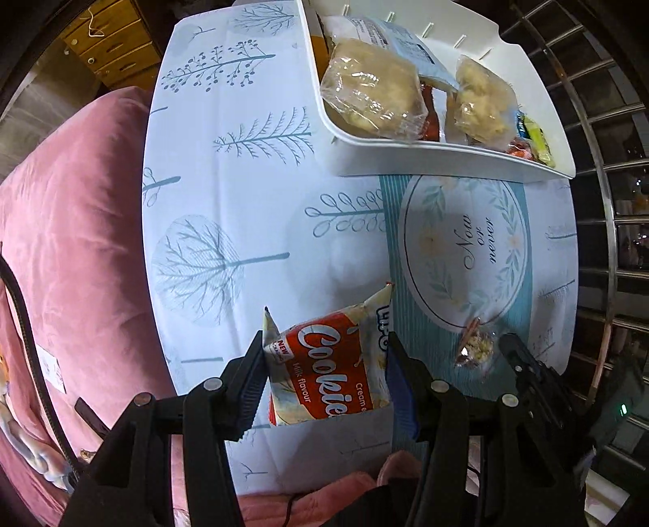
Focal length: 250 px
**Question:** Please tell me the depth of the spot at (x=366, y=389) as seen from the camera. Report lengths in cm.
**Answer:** 10.0 cm

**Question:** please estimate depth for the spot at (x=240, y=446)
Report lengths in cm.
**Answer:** 18.1 cm

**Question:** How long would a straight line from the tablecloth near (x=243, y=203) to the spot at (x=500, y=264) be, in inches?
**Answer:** 9.7 in

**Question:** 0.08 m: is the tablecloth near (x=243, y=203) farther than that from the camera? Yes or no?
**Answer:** Yes

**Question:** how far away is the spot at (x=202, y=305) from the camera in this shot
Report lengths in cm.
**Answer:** 17.0 cm

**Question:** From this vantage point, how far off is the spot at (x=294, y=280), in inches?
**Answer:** 7.1 in

